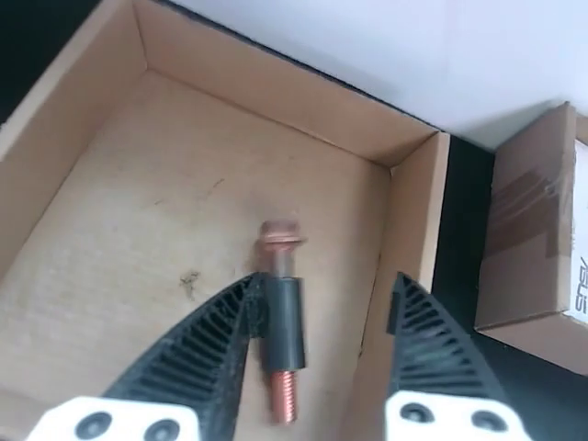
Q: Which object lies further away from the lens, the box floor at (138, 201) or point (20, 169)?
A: The box floor at (138, 201), it's more distant.
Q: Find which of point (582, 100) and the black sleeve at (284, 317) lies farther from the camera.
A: The farther one is point (582, 100).
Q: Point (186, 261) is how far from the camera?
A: That's 17.2 centimetres.
